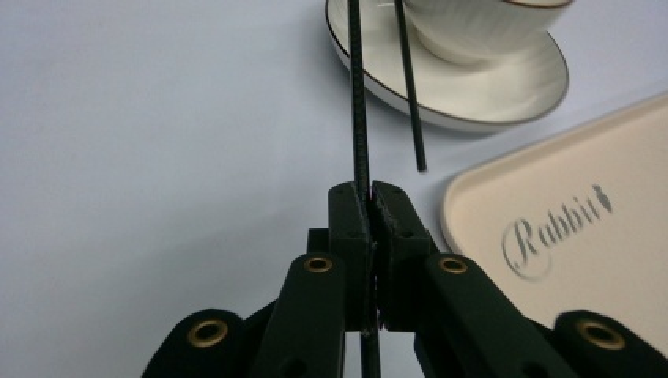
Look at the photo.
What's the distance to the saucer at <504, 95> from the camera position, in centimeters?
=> Estimated at 25.4 centimeters.
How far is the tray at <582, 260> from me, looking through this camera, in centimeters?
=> About 19.8 centimeters.
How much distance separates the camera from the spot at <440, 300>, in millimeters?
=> Depth: 65 millimeters.
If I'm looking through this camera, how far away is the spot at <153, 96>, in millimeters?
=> Somewhere near 209 millimeters.
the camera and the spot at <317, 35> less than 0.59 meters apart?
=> yes
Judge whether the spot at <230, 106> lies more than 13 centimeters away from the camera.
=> yes
